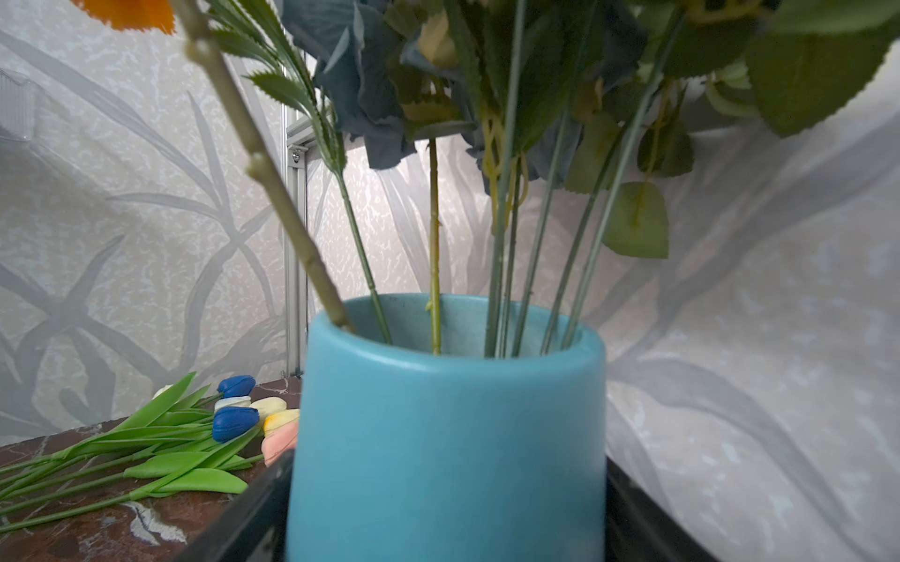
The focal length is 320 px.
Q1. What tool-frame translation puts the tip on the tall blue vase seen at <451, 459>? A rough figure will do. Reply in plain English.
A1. 0 centimetres right, 4 centimetres up and 3 centimetres back from the fingertips.

